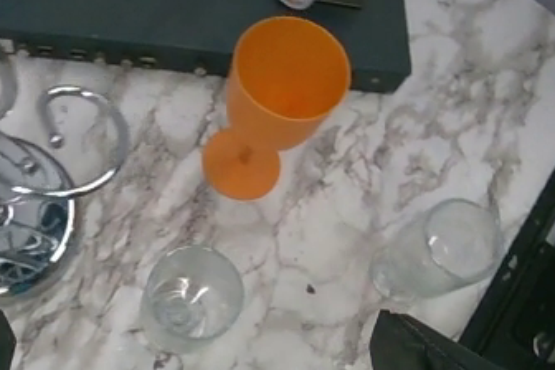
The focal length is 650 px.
1. The orange goblet at (291, 73): still ahead of the fingertips after they advance 22 centimeters in the direction they face?
[A] Yes
[B] No
[A] Yes
2. Need to know: does aligning with the orange goblet at (291, 73) require a leftward move of the jaws?
[A] No
[B] Yes
[A] No
